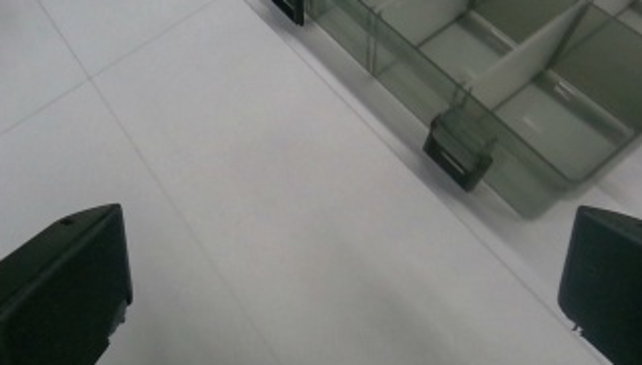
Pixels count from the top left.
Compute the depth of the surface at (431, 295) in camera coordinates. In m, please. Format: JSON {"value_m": 0.170}
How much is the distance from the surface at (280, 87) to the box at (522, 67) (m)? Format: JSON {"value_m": 0.107}
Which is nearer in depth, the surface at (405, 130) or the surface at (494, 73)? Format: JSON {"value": "surface at (494, 73)"}
